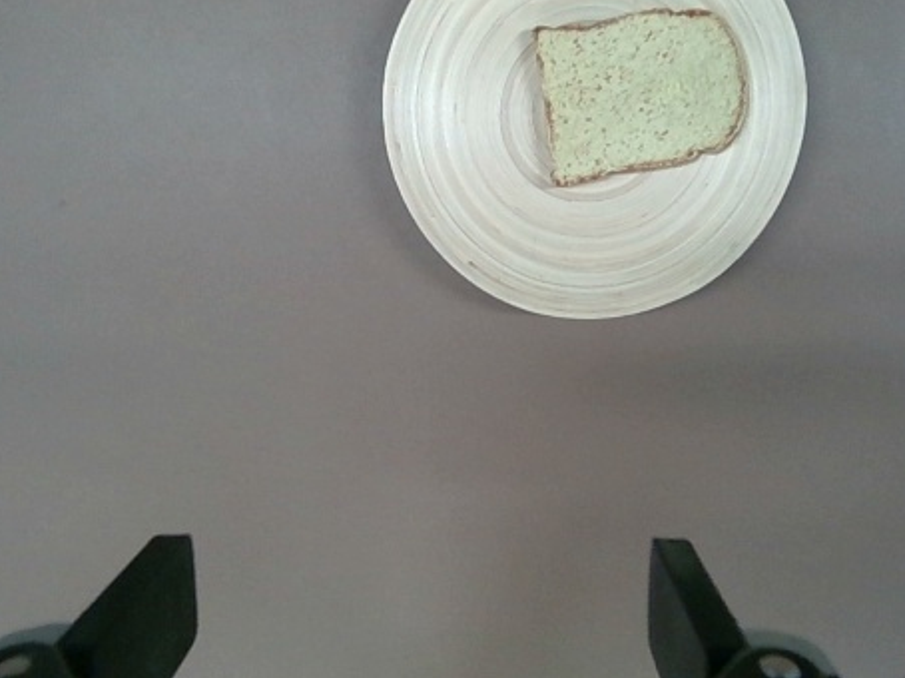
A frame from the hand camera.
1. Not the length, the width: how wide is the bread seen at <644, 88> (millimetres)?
142 mm.
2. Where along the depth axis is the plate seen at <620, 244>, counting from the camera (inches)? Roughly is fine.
23 in.
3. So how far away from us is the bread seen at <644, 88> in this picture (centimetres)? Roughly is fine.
55 cm.
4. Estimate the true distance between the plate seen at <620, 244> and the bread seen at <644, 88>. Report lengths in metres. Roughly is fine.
0.11 m.
